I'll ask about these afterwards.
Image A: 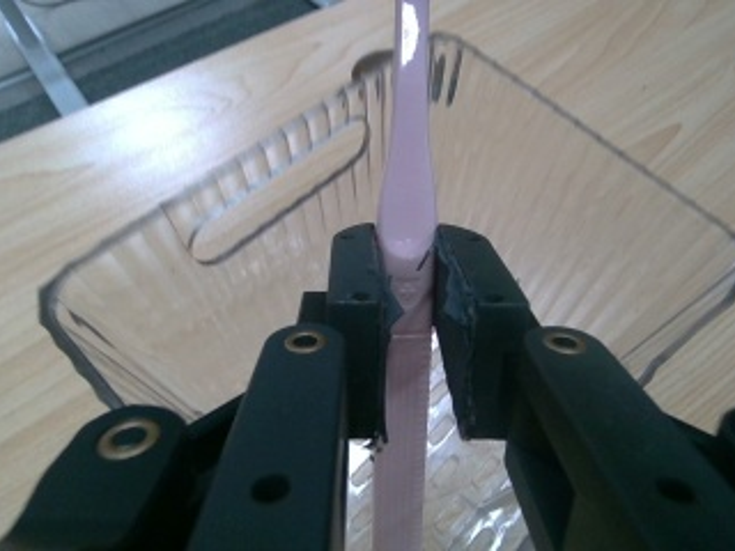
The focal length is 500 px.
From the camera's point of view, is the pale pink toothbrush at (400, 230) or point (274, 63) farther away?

Point (274, 63).

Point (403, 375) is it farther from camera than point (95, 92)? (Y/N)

N.

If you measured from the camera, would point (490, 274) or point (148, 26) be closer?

Point (490, 274).

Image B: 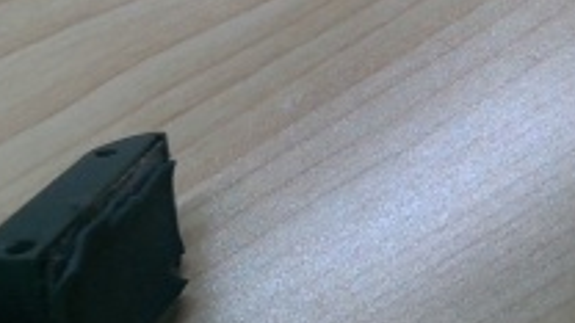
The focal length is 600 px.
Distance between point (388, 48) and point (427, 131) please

2.0cm.

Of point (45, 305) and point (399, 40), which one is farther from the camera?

Point (399, 40).

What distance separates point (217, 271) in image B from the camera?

10.5cm.

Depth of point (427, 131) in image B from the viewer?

11.2cm.

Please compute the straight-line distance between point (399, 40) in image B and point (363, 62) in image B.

0.9cm.

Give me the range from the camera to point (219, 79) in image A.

29.8cm.

